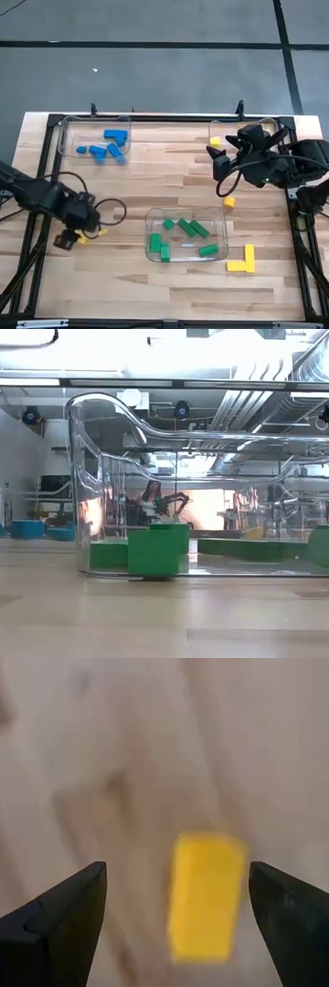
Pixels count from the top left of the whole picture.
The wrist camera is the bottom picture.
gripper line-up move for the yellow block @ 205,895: 0.6 in right and 1.0 in down.
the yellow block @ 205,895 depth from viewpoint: 5.6 in.
